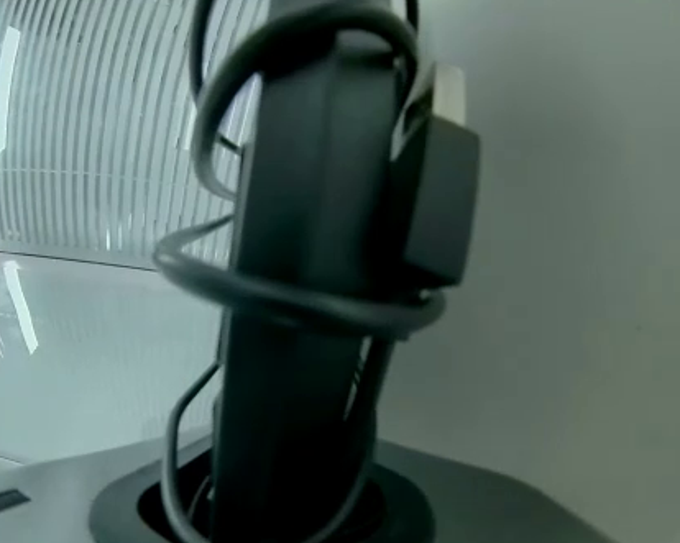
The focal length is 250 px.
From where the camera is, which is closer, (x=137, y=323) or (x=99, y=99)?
(x=99, y=99)

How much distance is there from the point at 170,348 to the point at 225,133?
1.473 ft

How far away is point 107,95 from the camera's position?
8.70 inches

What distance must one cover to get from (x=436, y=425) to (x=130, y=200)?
0.689m

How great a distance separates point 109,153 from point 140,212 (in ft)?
0.352

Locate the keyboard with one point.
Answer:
(309, 200)

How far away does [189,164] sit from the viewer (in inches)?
12.57

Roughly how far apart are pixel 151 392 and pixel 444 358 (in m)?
0.682

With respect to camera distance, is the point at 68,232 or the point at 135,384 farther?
the point at 135,384

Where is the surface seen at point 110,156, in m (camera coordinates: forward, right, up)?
(0.257, -0.329, 0.189)

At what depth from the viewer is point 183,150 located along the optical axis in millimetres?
307

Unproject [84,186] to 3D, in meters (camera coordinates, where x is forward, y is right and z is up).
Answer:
(0.251, -0.385, 0.151)

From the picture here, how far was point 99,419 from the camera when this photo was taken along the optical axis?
1.386ft

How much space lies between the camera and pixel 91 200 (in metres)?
0.265

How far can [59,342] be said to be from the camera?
30.6 cm

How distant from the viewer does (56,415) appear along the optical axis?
1.142ft

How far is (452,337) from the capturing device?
1.446 ft
